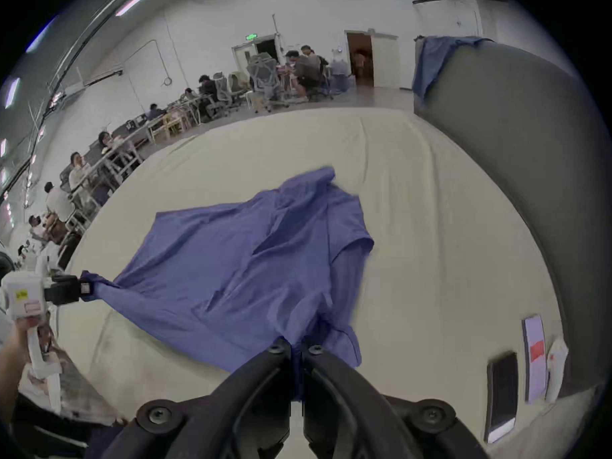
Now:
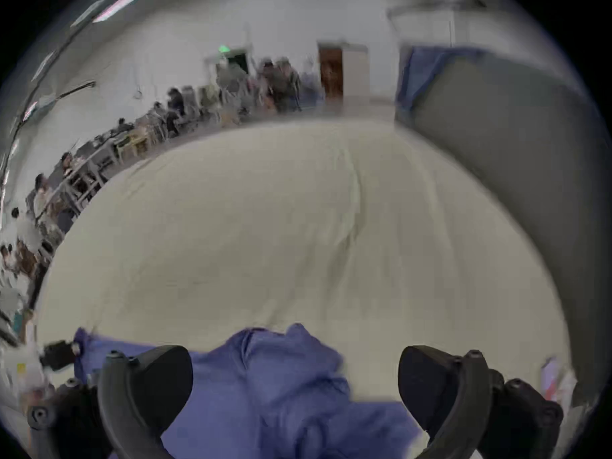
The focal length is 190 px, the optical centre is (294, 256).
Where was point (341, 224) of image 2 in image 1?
[345, 178]
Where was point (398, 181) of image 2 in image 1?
[398, 155]
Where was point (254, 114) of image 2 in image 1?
[285, 101]
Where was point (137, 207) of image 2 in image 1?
[185, 170]
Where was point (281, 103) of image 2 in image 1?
[312, 91]
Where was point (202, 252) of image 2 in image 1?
[243, 193]
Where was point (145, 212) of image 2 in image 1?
[194, 172]
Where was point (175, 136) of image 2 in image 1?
[208, 121]
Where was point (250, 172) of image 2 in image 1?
[281, 145]
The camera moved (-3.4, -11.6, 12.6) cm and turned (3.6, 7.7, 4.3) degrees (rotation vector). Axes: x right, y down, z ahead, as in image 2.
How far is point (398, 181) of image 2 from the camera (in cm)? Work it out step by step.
Same point in image 1: (398, 155)
Lens distortion: too large to triangulate
Estimated depth ≈ 42.2 cm
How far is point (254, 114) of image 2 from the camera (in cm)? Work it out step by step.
Same point in image 1: (285, 101)
Lens distortion: too large to triangulate
Estimated depth ≈ 316.4 cm
